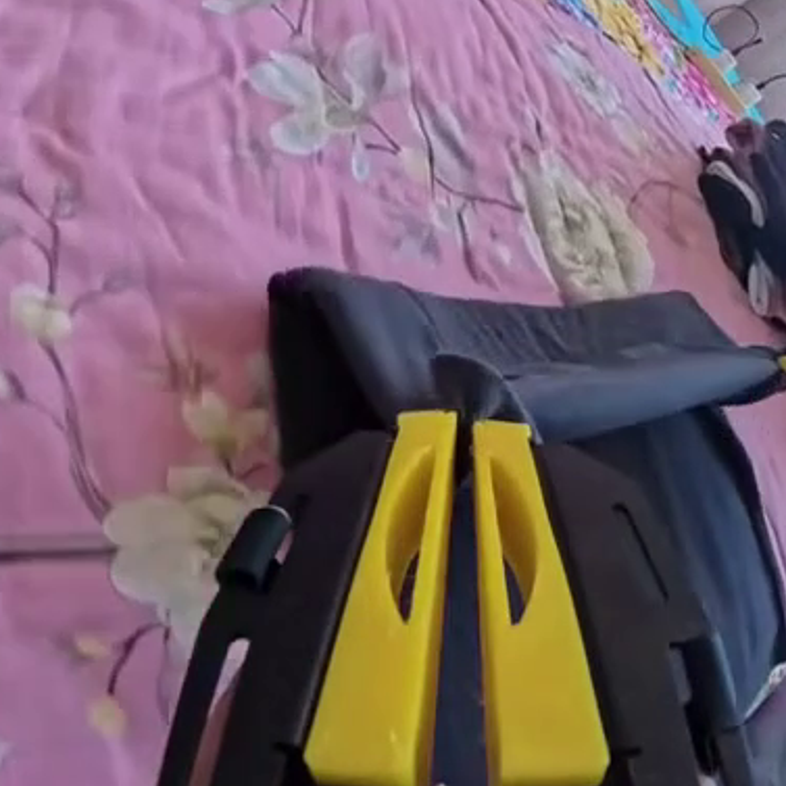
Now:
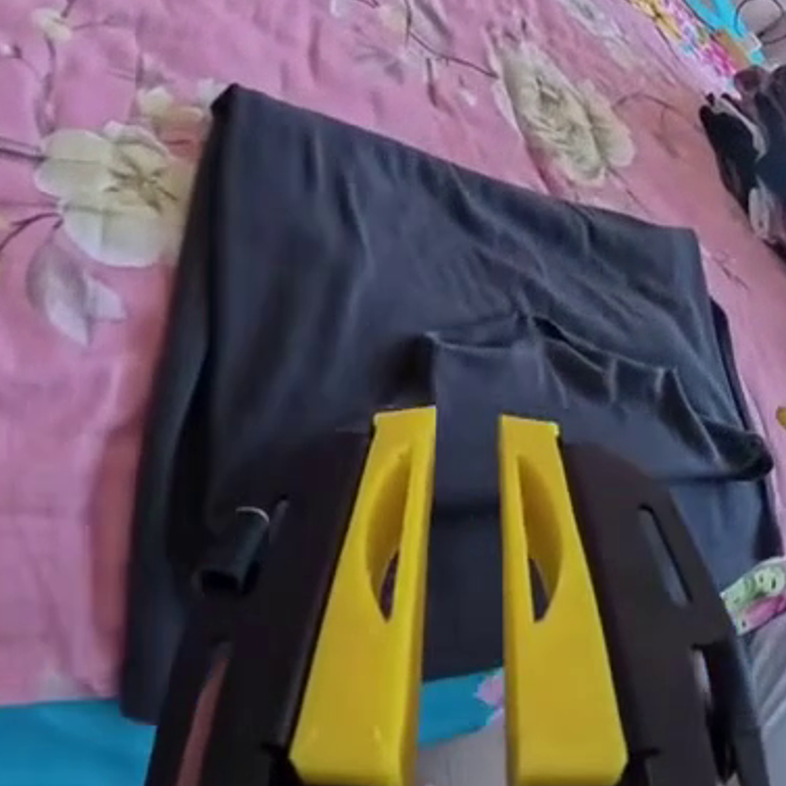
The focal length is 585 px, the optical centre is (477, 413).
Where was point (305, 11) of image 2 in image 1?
[328, 188]
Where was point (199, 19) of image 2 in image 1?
[216, 250]
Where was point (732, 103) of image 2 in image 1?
[727, 162]
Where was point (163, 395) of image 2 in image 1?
hidden
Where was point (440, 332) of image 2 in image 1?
hidden
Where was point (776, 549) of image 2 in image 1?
out of view
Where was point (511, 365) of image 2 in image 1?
hidden
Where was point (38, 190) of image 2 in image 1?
[123, 598]
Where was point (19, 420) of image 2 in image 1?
out of view
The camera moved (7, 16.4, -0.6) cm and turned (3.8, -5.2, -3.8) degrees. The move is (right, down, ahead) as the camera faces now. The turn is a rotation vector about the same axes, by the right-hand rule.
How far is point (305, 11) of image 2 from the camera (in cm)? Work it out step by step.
Same point in image 1: (328, 188)
Lens distortion: too large to triangulate
Estimated depth: about 33.9 cm
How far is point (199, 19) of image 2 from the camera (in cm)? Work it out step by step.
Same point in image 1: (216, 250)
Lens distortion: too large to triangulate
Estimated depth: about 27.7 cm
